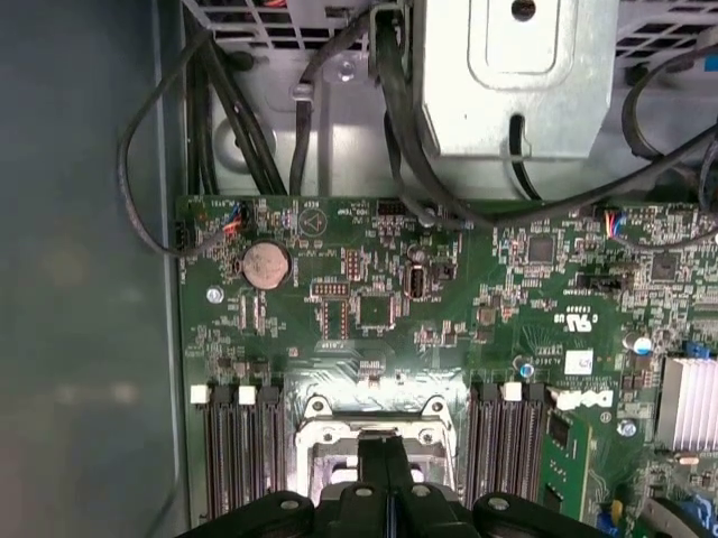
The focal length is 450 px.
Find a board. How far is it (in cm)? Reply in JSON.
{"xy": [383, 313], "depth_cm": 20.3}
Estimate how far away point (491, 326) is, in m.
0.205
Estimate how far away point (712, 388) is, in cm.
20.1
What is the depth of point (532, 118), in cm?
11.2
